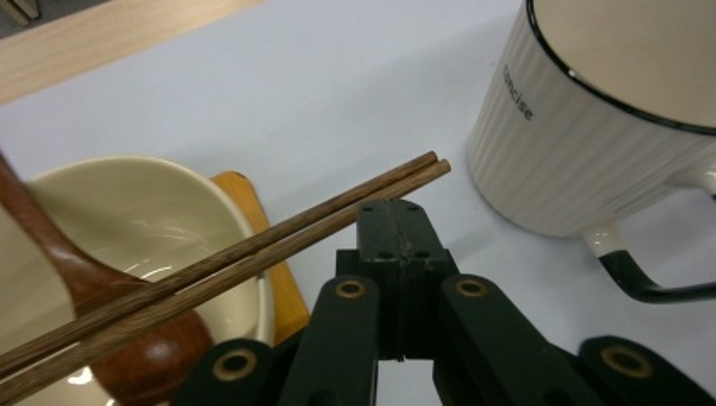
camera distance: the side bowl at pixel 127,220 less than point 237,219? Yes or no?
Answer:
no
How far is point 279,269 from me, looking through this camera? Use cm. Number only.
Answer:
18.2
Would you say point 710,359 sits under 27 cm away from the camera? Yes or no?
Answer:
yes
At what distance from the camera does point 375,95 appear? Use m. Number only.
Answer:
0.226
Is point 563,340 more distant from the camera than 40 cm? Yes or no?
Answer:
no
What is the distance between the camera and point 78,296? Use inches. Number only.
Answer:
5.2
